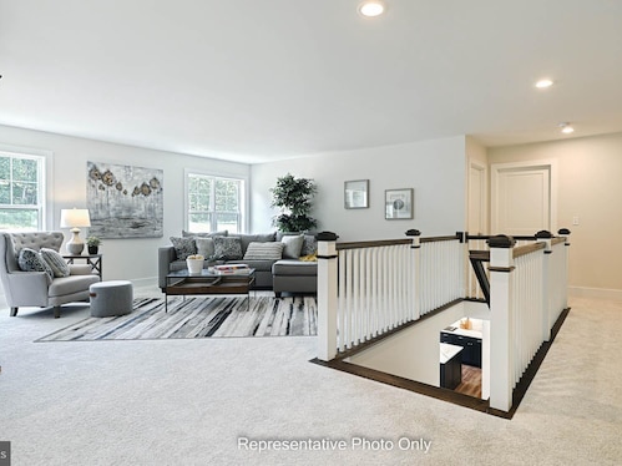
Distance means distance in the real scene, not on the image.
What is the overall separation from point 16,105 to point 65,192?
5.41 ft

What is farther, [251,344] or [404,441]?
[251,344]

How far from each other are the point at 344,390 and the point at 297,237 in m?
4.10

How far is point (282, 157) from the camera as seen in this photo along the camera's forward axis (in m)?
7.34

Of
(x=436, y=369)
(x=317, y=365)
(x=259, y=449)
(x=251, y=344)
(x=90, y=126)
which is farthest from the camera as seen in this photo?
(x=90, y=126)

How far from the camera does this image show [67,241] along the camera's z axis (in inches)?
229

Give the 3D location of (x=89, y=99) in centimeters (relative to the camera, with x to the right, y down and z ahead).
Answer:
(-219, -133, 400)

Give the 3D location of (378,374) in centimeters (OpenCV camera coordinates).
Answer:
(46, 96, 262)

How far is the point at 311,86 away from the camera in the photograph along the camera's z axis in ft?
11.5

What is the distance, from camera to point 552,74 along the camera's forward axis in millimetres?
3061

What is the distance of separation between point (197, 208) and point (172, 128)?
241cm

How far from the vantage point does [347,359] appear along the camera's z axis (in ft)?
9.75

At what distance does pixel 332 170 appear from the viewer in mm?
6829

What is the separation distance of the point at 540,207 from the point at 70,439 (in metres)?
6.01

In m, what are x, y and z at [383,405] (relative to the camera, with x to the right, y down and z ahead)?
(0.41, 0.98, 2.19)

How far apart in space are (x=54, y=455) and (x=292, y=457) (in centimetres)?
107

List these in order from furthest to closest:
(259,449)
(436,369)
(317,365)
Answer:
(436,369) → (317,365) → (259,449)

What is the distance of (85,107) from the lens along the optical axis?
4.31 m

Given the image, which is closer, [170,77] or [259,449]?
[259,449]

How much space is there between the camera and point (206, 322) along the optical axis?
13.6ft

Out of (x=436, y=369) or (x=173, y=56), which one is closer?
(x=173, y=56)

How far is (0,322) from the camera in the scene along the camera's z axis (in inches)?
168

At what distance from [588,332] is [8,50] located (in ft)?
17.6
